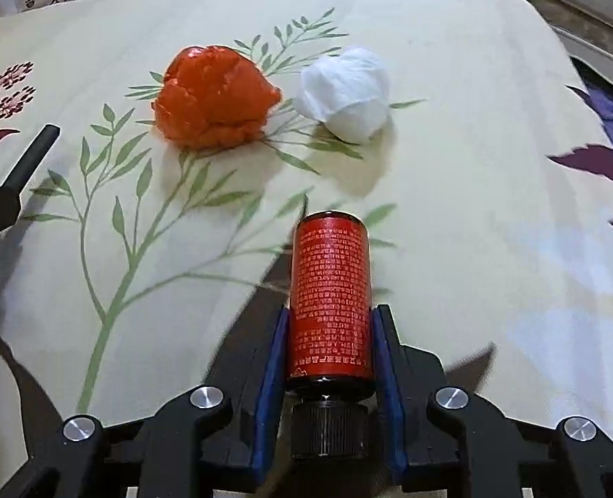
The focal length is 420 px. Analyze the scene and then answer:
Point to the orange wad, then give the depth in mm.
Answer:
(214, 101), 166 mm

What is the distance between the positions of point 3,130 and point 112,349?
0.20m

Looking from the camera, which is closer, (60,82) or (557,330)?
(557,330)

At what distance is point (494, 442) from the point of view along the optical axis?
2.57 inches

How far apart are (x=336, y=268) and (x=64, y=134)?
0.639 ft

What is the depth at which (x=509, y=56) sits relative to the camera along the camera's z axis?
0.764 feet

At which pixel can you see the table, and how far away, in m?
(468, 60), 0.230 m

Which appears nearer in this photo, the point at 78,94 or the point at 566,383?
the point at 566,383

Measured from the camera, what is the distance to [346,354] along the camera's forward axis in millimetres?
103

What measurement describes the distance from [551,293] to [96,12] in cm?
46.0

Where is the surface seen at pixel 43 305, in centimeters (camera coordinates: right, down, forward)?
(-10.6, 2.5, 14.6)

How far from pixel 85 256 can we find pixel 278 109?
0.12 meters

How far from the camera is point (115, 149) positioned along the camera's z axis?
0.20m

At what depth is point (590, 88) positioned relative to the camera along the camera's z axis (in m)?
1.23

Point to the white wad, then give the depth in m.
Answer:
(348, 95), 0.164 m

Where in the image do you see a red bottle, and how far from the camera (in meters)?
[331, 300], 0.111 meters

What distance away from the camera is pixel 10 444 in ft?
0.36

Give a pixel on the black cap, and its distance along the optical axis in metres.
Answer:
(329, 431), 0.098 metres

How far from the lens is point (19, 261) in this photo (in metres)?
0.16

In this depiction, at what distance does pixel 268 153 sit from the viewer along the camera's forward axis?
0.619 feet

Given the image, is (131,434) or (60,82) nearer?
(131,434)

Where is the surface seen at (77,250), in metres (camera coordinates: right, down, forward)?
(-0.098, 0.002, 0.162)
